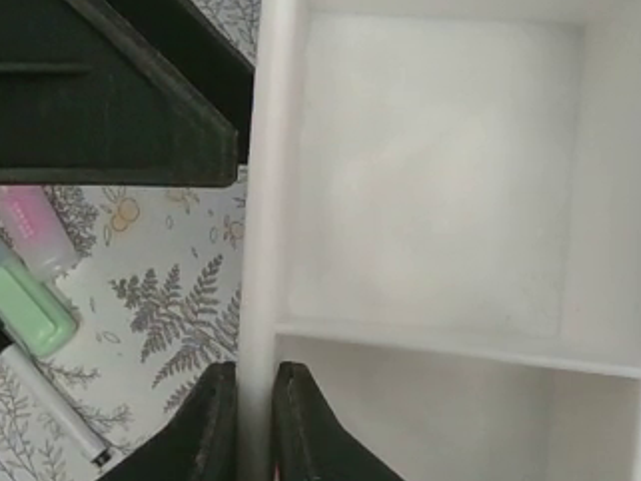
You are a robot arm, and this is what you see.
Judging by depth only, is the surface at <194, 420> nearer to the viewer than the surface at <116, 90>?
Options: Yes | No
Yes
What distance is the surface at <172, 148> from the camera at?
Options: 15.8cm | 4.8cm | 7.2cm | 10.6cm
15.8cm
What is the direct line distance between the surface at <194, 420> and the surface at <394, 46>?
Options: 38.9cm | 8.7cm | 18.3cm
8.7cm
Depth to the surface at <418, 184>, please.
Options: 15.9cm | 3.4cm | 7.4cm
15.9cm
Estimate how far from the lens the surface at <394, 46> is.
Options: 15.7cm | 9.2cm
15.7cm
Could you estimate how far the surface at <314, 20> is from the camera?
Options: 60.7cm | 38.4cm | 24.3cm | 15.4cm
15.4cm
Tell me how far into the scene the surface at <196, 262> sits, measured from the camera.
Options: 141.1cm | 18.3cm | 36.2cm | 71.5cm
36.2cm
